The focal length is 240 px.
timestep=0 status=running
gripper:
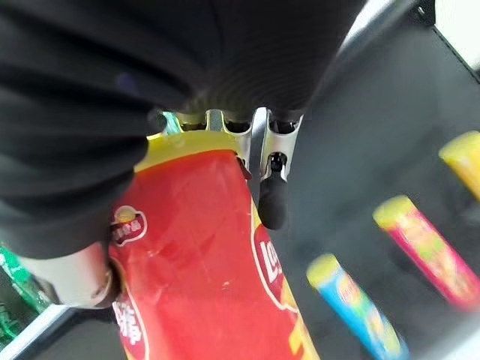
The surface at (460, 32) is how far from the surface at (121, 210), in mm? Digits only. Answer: 763
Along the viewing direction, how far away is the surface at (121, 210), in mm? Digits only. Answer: 81
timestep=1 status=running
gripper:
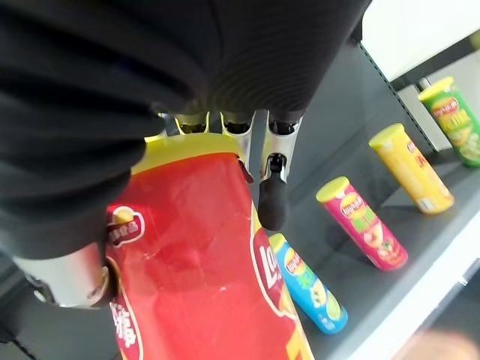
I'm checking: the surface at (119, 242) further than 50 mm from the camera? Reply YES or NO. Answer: YES
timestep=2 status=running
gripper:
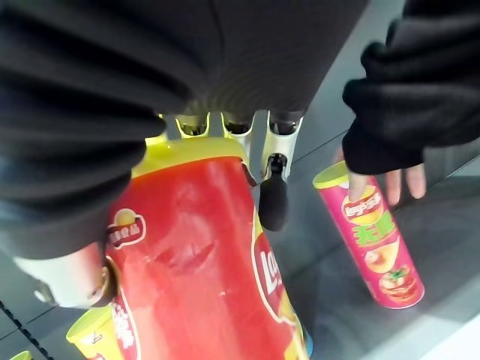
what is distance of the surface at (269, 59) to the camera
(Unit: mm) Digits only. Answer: 61
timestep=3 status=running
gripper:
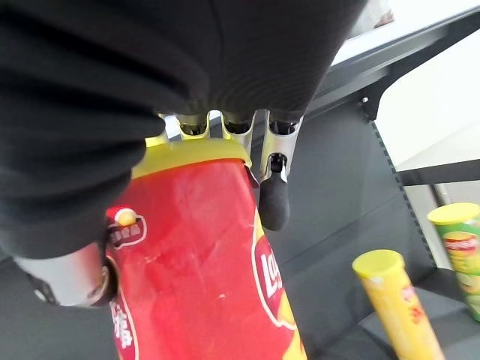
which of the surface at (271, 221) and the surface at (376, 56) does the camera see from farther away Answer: surface at (376, 56)
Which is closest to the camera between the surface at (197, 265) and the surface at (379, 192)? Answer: surface at (197, 265)
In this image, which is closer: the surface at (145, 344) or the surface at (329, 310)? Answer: surface at (145, 344)
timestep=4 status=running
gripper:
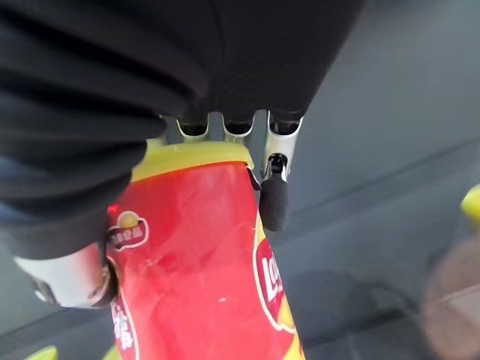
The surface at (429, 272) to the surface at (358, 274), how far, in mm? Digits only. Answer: 93
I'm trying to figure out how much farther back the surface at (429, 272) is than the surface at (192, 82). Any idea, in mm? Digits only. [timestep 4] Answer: 270
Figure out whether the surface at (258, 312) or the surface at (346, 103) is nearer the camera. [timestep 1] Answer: surface at (258, 312)
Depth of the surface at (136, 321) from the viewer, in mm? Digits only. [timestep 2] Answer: 80
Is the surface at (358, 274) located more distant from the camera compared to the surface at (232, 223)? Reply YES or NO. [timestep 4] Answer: YES
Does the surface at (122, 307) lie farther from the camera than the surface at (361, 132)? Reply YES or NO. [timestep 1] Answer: NO
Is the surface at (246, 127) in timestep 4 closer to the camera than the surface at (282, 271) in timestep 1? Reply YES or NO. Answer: YES
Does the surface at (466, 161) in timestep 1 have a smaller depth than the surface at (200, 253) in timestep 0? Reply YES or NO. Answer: NO
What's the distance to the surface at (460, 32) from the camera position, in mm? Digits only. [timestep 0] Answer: 494
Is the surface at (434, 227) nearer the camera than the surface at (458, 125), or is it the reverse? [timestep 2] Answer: surface at (458, 125)
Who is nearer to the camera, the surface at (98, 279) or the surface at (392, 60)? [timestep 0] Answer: surface at (98, 279)
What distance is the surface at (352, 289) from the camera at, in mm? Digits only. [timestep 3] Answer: 529
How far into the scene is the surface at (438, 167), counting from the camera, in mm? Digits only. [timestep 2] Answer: 476
